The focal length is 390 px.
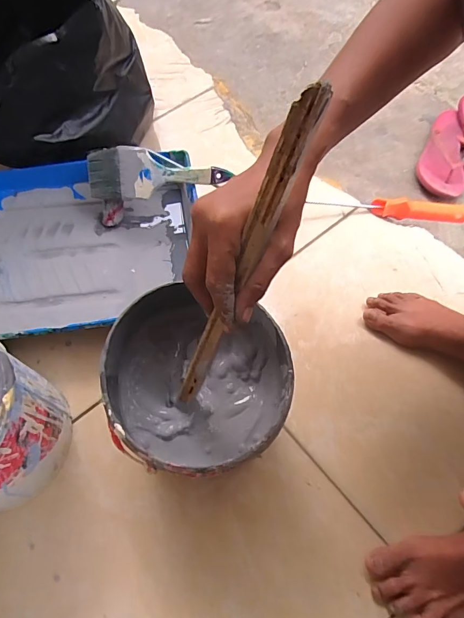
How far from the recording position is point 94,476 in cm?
49.3

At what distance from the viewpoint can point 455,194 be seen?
2.792 ft

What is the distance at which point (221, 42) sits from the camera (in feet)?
3.724

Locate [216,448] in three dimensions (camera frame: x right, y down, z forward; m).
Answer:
(-0.017, 0.142, 0.400)

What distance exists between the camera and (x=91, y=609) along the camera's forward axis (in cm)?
43.1

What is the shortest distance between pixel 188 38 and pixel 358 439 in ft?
3.784

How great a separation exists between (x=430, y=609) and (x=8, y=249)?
27.70 inches

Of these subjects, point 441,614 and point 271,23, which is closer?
point 441,614

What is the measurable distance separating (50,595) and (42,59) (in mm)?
655

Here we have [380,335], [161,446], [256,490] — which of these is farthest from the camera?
[380,335]

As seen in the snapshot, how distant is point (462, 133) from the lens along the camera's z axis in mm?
937

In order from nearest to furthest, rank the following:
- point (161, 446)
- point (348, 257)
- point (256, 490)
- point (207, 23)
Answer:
point (161, 446), point (256, 490), point (348, 257), point (207, 23)

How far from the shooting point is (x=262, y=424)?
40.3 centimetres

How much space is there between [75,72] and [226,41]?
78.0 centimetres

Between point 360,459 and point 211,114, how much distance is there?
683 millimetres

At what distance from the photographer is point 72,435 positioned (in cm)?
51.3

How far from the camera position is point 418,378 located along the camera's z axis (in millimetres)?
562

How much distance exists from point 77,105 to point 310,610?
72.7 centimetres

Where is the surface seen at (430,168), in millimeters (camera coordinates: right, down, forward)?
(425, -303, 875)

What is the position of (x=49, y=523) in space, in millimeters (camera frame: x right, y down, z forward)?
(-223, 261, 465)

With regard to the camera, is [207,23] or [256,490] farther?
[207,23]

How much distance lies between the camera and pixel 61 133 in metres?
0.580

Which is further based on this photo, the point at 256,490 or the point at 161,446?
the point at 256,490
